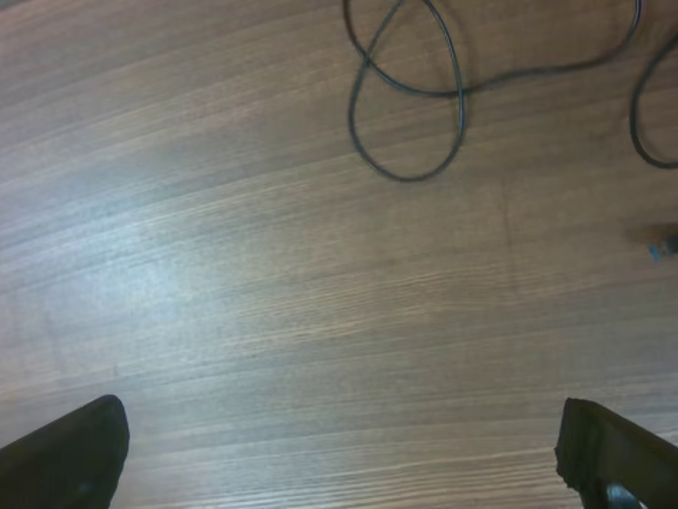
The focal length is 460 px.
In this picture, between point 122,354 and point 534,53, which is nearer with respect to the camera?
point 534,53

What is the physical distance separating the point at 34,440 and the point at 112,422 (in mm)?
19

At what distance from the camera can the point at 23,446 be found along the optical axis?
7.0 centimetres

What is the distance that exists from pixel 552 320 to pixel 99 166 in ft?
1.43

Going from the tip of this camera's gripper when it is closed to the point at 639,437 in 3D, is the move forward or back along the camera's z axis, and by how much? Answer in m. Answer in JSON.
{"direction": "back", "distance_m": 0.022}

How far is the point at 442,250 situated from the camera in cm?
38.2

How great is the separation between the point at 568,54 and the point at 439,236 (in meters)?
0.18

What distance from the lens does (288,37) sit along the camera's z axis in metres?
0.41

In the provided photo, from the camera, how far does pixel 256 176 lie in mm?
416

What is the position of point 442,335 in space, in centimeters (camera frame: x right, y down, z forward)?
(8.7, 6.8, 38.2)

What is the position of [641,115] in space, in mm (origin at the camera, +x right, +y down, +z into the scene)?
(238, -109, 351)

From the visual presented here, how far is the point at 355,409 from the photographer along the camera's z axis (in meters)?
0.40

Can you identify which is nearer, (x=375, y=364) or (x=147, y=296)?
(x=375, y=364)

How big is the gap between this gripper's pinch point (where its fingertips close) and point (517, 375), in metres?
0.32

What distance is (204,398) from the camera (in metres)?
0.43

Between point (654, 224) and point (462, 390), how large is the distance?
0.660 ft

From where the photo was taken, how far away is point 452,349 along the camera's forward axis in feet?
1.25

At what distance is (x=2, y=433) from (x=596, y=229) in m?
0.60

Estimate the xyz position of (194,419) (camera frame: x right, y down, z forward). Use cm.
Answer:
(-13.4, 15.3, 42.9)

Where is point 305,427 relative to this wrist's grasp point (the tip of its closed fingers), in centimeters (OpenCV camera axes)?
(-3.1, 11.9, 31.2)

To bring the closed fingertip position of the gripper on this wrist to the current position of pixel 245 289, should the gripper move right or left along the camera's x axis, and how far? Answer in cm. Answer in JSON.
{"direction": "left", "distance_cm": 8.7}

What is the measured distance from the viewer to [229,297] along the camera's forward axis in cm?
42.1

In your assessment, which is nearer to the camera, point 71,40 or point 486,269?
point 486,269

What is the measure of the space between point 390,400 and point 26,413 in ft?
1.21

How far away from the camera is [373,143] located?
394mm
